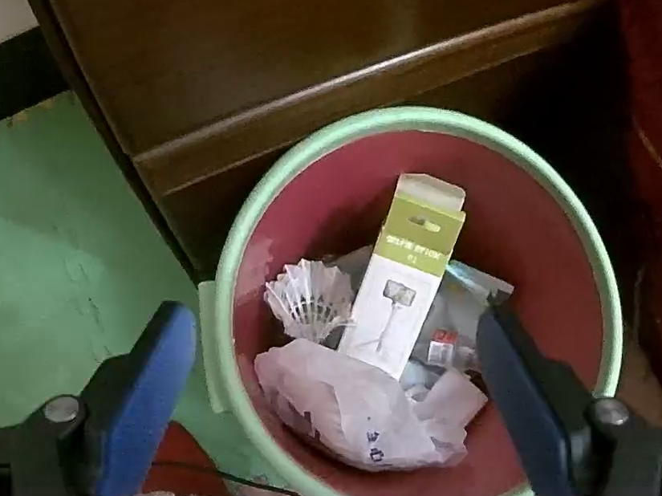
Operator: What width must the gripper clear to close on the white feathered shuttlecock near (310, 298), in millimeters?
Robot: 61
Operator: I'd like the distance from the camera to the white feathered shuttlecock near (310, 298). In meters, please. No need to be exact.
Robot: 0.36
